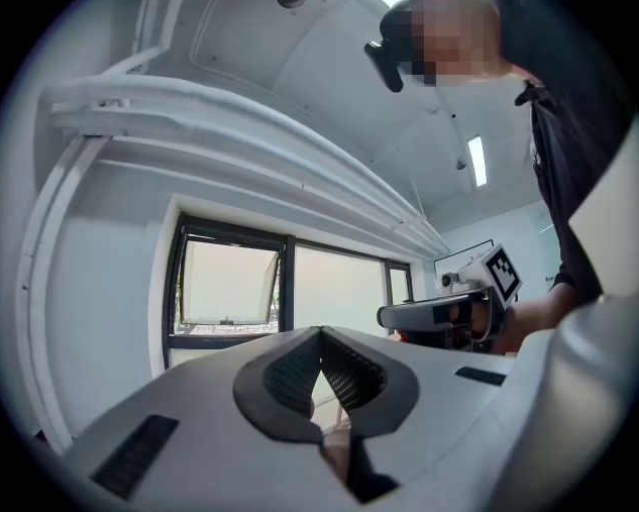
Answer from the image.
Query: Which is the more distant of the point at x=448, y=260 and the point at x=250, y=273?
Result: The point at x=448, y=260.
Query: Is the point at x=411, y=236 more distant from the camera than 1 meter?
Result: Yes.
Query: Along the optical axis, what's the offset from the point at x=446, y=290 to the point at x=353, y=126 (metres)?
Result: 1.49 meters.
